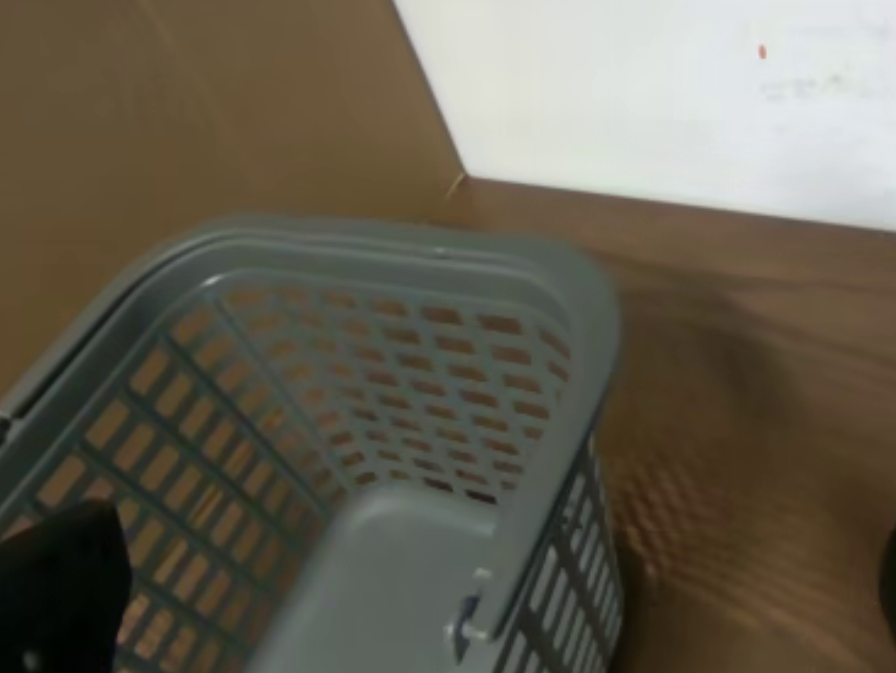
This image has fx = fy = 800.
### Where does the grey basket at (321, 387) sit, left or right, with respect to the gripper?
left

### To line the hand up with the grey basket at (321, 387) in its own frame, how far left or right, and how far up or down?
left by 0.114 metres, down by 0.227 metres

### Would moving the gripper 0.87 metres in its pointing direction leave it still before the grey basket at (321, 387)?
no

